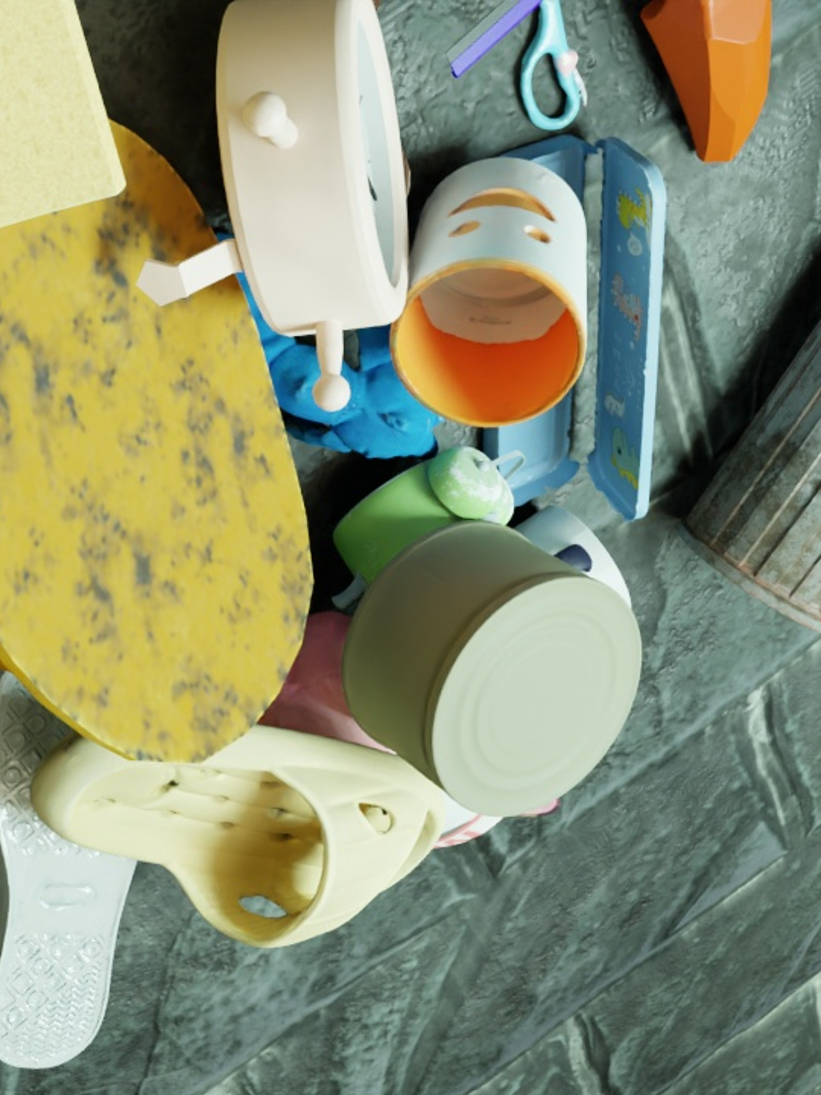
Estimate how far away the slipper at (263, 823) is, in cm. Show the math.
Edge pixels: (33, 779), (418, 865)
Real size across the view ≈ 19.5 cm
Size in the image = √((418 - 33)² + (865 - 779)²) = 394 px
Focal length ≈ 1400 px
Distance from the camera = focal length × real size / size in the image = 1400 × 19.5 / 394 = 69.3 cm
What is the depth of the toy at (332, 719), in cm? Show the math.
Edge pixels: (309, 615), (470, 840)
Real size across the view ≈ 16.0 cm
Size in the image = √((470 - 309)² + (840 - 615)²) = 277 px
Distance from the camera = focal length × real size / size in the image = 1400 × 16.0 / 277 = 80.9 cm
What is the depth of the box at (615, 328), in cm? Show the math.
Edge pixels: (569, 135), (545, 494)
Real size across the view ≈ 18.4 cm
Size in the image = √((569 - 545)² + (494 - 135)²) = 360 px
Distance from the camera = focal length × real size / size in the image = 1400 × 18.4 / 360 = 71.6 cm
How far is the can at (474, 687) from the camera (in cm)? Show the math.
Edge pixels: (377, 576), (609, 750)
Real size across the view ≈ 14.0 cm
Size in the image = √((609 - 377)² + (750 - 576)²) = 290 px
Distance from the camera = focal length × real size / size in the image = 1400 × 14.0 / 290 = 67.6 cm
